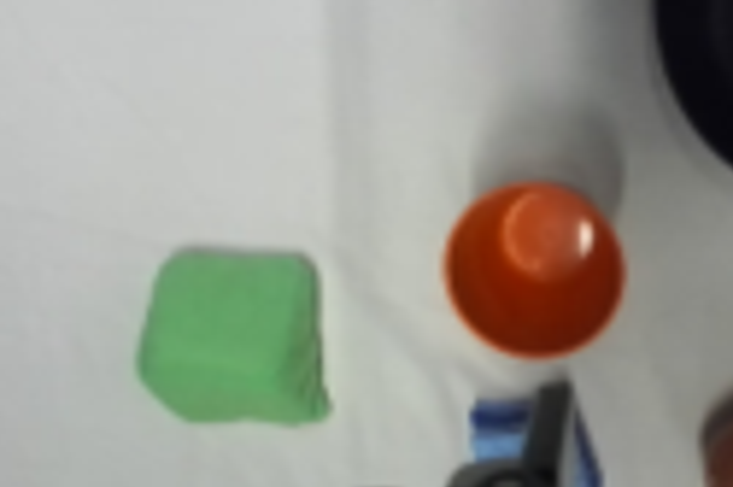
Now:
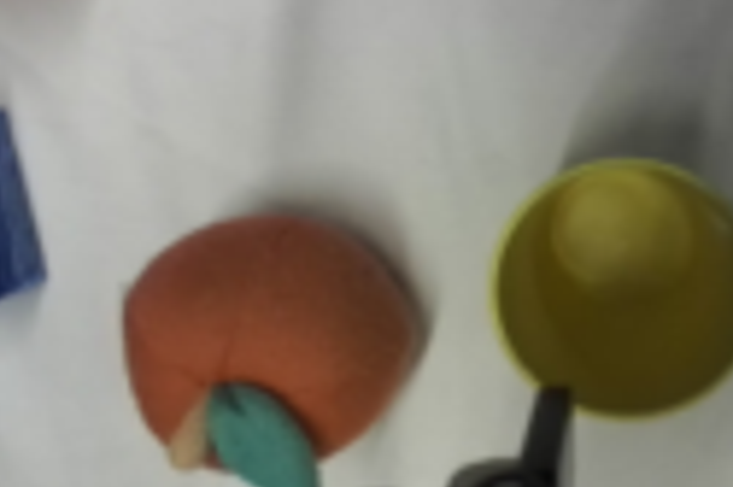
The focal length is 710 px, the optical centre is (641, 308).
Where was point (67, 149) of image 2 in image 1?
[609, 395]
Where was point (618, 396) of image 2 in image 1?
out of view
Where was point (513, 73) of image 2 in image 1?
out of view
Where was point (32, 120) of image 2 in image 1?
[587, 384]
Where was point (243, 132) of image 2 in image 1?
[719, 354]
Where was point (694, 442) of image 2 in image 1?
out of view
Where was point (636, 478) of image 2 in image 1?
out of view
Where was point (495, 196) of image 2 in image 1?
out of view
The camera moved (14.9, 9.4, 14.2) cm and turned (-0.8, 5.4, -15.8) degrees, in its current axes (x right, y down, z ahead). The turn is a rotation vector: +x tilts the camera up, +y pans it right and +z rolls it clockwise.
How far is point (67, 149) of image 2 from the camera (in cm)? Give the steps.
Same point in image 1: (609, 395)
Lens distortion: small
With the camera's turn undone = (609, 395) rotated by (0.8, -5.4, 15.8) degrees = (521, 365)
Shift in x = 521 - 67 = 454 px
Pixels from centre = 521 - 641 = -120 px
Depth = (focal length · move right - pixels from centre · move ahead) / shift = (710 · 14.9 - (-120) · 14.2) / 454 = (10579 - (-1704)) / 454 = 12283 / 454 = 27.1 cm
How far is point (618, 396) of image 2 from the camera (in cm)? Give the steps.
Same point in image 1: out of view, so can't triangulate
Depth ≈ 22.5 cm
